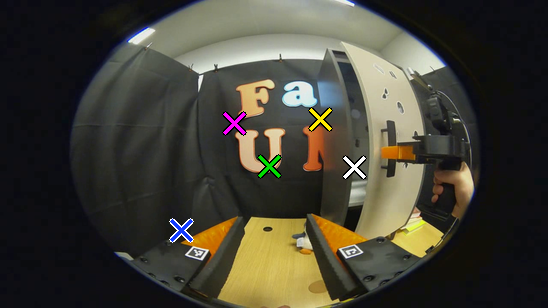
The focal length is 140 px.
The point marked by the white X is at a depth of 64.8 centimeters.
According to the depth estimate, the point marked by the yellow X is 83.9 centimeters from the camera.
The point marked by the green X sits 89.1 centimeters from the camera.
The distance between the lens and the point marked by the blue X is 56.8 centimeters.
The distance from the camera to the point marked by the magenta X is 92.5 centimeters.
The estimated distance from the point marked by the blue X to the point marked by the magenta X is 90.2 centimeters.
